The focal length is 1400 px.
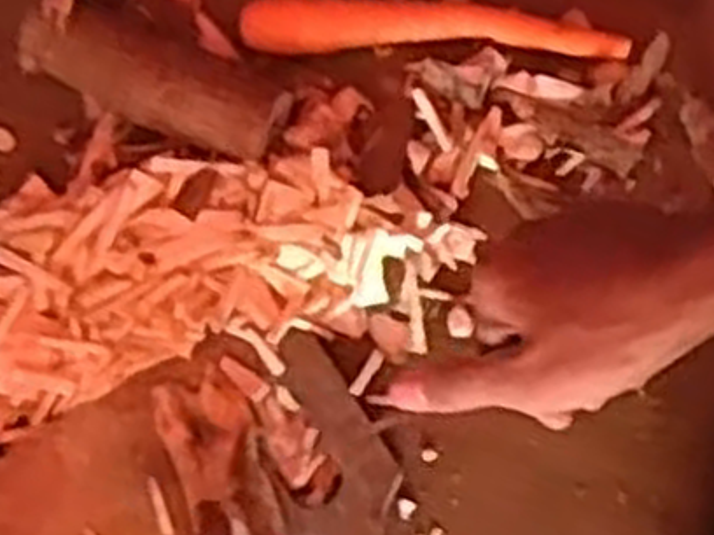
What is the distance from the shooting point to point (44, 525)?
2.119 feet

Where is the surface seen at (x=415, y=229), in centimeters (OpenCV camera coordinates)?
(2.8, -1.8, 66.2)

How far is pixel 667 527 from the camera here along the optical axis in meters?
0.64

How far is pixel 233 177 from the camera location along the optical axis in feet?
2.15

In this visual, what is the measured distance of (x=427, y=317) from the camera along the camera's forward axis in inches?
26.11

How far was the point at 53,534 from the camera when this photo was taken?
64.4 centimetres

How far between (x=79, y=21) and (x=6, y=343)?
0.510 ft

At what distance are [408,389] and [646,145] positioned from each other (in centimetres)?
19.3

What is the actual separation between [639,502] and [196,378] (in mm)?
212

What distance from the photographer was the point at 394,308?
66.2cm

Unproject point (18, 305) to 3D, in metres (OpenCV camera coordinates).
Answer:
(-0.159, 0.018, 0.658)

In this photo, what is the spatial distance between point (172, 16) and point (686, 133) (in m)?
0.26

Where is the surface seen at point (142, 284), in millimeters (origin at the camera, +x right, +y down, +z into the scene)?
(-101, 8, 657)

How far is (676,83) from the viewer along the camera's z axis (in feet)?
2.19

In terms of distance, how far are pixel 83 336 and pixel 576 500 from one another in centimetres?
24.2

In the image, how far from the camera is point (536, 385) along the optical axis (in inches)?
20.17

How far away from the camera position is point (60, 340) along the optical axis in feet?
2.15

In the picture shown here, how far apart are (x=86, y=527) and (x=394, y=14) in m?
0.28
